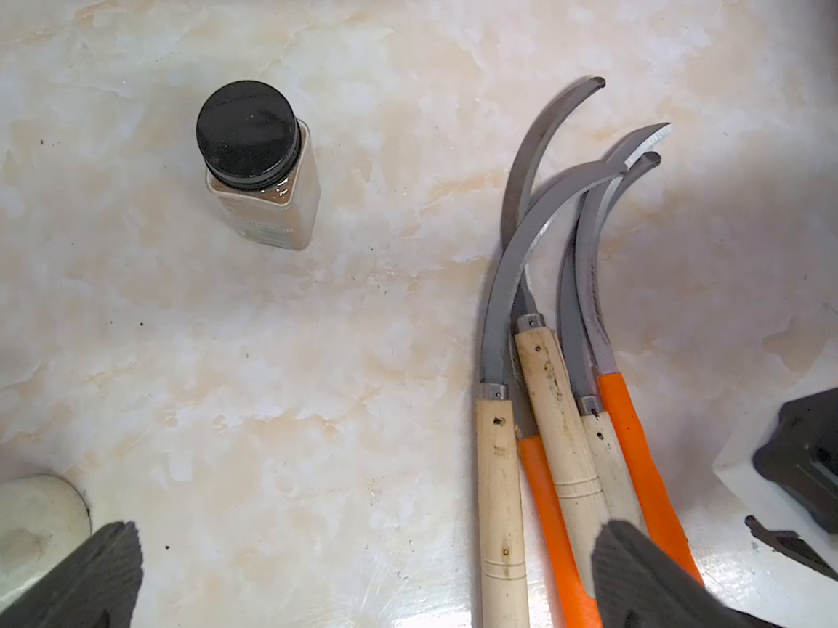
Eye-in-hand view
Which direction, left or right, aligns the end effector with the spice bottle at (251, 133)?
left

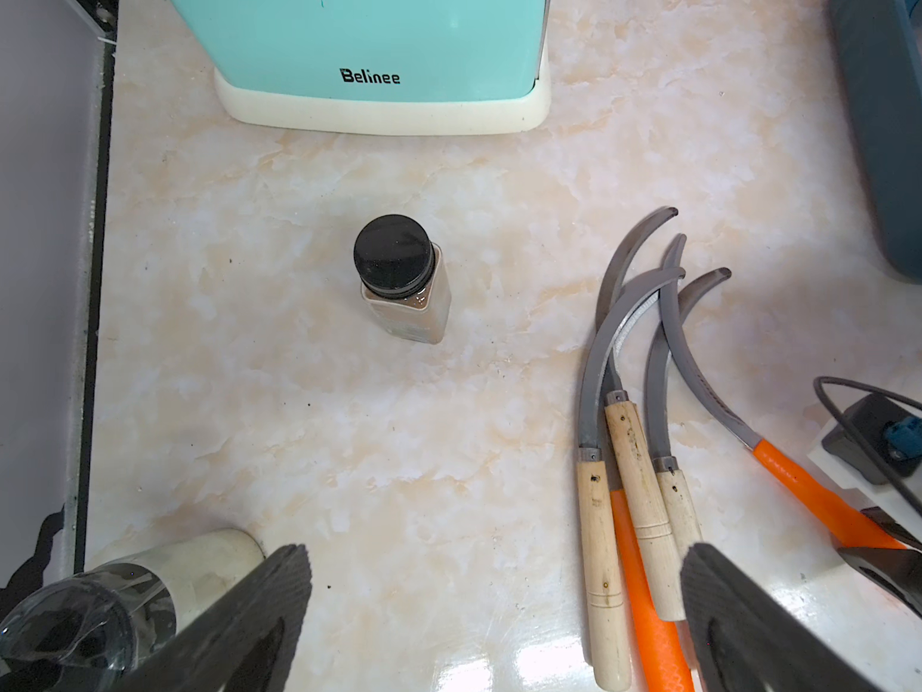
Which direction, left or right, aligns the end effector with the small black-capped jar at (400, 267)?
left

